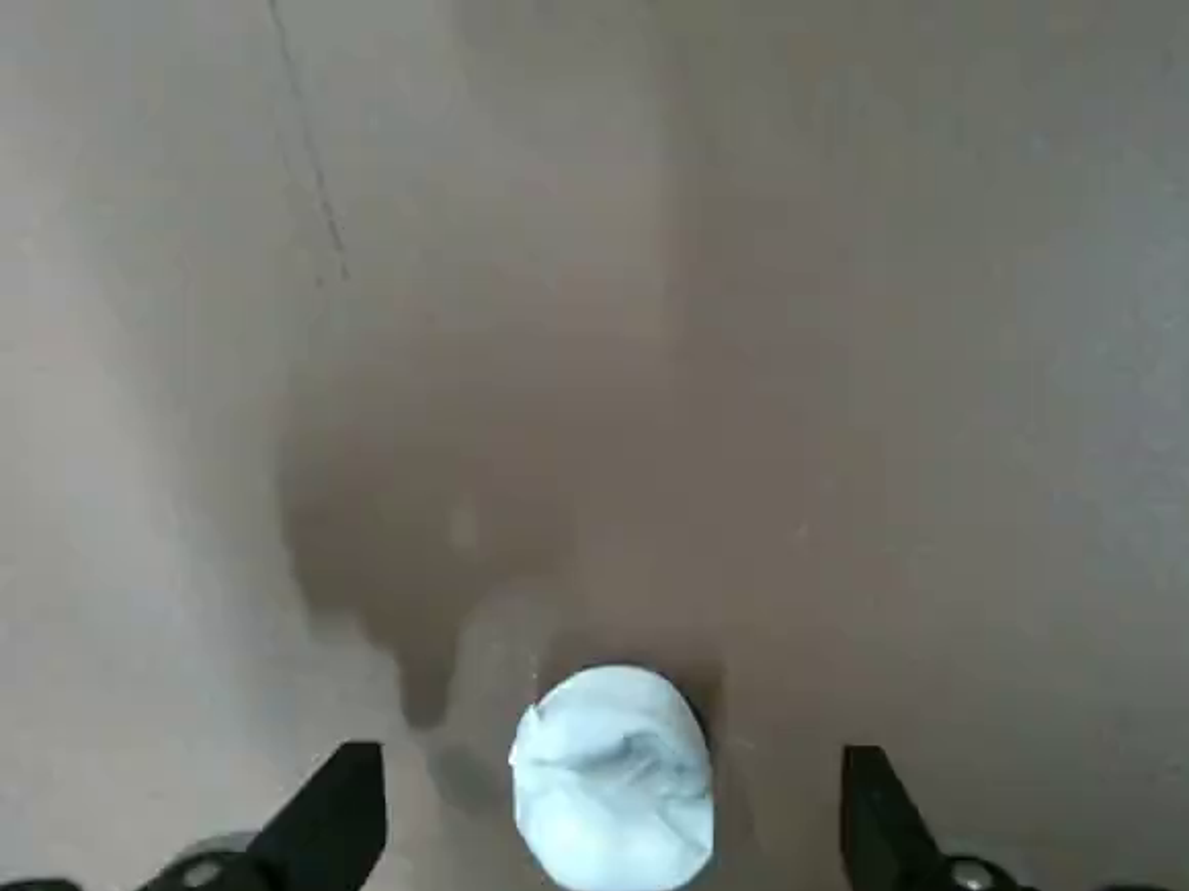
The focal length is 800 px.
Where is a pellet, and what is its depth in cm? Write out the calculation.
Location: (609, 810)
Opposite edges: (513, 788), (711, 773)
Size in pixels = sqrt((711 - 513)^2 + (788 - 773)^2) = 199 px
Real size ≈ 3.8 cm
Distance from the camera = focal length * real size / size in pixels = 800 * 3.8 / 199 = 15.3 cm
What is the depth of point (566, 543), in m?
0.152
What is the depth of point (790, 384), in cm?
14.3
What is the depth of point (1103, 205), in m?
0.135
